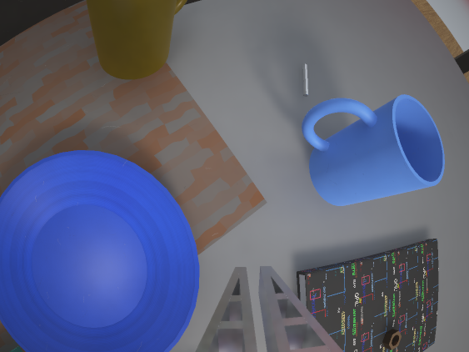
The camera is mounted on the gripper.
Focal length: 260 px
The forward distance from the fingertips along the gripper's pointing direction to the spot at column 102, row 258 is 2.5 inches.
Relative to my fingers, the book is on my right.
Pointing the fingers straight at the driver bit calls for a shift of 2.9 inches to the right and 3.8 inches up.
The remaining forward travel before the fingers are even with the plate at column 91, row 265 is 2.3 inches.
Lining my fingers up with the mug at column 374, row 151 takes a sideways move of 3.5 inches to the right.
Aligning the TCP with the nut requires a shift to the right.
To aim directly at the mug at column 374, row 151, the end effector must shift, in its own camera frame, up.
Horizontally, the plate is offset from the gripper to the left.
